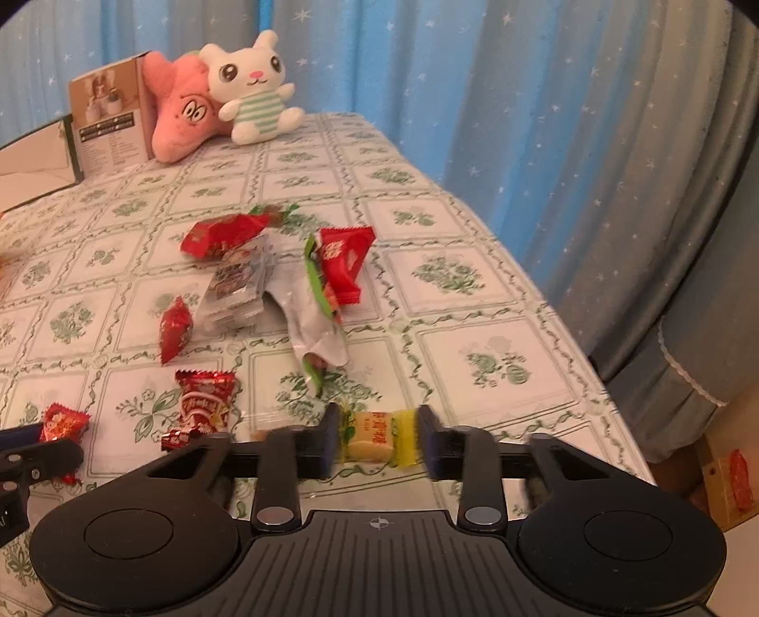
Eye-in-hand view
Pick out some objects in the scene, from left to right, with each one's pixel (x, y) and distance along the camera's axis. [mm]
1. red candy wrapper: [176, 325], 187 mm
2. pink starfish plush toy: [188, 114], 405 mm
3. red candy wrapper: [206, 399], 160 mm
4. red candy wrapper: [210, 238], 237 mm
5. clear plastic wrapper: [233, 297], 196 mm
6. white plush toy: [248, 81], 385 mm
7. red candy wrapper: [343, 252], 225 mm

